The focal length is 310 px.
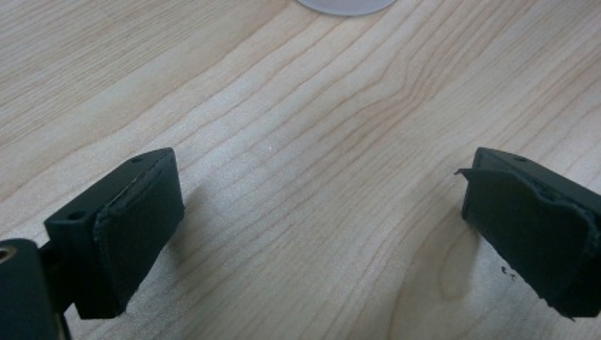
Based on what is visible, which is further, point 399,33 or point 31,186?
point 399,33

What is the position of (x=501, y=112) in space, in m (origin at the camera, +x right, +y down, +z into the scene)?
(0.076, -0.022, 0.117)

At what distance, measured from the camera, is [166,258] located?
0.313 ft

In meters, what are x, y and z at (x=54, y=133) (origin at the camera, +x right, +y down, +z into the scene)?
(-0.090, -0.013, 0.111)

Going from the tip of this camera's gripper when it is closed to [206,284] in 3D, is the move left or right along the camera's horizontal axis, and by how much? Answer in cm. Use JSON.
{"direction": "left", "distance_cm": 3.8}

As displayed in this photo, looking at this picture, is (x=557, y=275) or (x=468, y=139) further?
(x=468, y=139)

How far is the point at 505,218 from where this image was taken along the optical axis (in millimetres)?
75

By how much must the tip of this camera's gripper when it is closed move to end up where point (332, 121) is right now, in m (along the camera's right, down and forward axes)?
(0.002, -0.020, 0.003)

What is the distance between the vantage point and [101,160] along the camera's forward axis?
107 mm

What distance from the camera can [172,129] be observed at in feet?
0.368

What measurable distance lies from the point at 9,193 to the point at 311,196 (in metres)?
0.101

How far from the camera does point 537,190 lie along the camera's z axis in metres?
0.065

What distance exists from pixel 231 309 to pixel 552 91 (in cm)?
14.3

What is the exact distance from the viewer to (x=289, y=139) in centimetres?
11.1

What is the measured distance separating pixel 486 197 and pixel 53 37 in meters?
0.172

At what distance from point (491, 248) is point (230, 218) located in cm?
8.4

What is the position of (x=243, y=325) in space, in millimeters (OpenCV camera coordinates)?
(-17, 45, 89)

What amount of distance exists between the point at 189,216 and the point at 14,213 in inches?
2.25

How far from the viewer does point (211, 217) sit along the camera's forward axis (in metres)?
0.100

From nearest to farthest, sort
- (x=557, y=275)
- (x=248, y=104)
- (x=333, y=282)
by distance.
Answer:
(x=557, y=275), (x=333, y=282), (x=248, y=104)

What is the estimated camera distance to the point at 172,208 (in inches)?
3.29

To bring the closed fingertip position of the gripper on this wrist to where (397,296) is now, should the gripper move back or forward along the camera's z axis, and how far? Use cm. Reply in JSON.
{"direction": "back", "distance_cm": 1.9}

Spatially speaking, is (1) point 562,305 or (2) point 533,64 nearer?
(1) point 562,305

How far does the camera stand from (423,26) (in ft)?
0.433

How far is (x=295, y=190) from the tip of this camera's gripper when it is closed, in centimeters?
1.5

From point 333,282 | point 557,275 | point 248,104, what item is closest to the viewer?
point 557,275

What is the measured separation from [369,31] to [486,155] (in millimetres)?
76
